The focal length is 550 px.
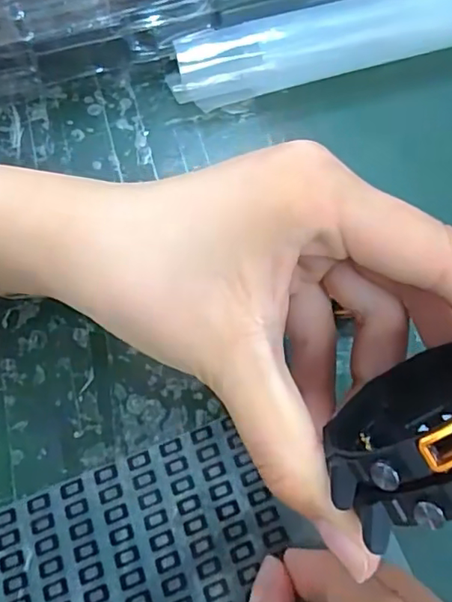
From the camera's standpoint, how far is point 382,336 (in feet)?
0.55

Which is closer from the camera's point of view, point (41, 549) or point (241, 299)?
point (241, 299)

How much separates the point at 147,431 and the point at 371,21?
216 millimetres

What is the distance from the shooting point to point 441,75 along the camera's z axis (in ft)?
0.89

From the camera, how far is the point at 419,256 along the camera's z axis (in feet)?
0.43

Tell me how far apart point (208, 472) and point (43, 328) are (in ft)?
0.28

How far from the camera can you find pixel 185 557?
0.20 metres

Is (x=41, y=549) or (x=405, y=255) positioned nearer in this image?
(x=405, y=255)

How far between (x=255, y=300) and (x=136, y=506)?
0.10 meters

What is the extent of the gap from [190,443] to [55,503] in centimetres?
5.0

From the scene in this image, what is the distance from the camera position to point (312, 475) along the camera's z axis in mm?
139

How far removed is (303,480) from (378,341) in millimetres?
49

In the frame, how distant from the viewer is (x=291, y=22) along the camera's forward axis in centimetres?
25.1

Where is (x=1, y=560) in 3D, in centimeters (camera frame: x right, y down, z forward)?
(-7.5, 8.3, 20.3)

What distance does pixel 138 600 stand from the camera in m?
0.20

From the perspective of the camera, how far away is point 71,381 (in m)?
0.22

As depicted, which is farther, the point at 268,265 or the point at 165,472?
the point at 165,472

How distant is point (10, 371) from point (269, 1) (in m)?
0.21

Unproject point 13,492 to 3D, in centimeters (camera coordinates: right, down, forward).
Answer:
(-7.5, 6.4, 21.2)

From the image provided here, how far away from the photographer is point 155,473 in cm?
21.2

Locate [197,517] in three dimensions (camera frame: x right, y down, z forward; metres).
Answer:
(-0.010, 0.072, 0.209)
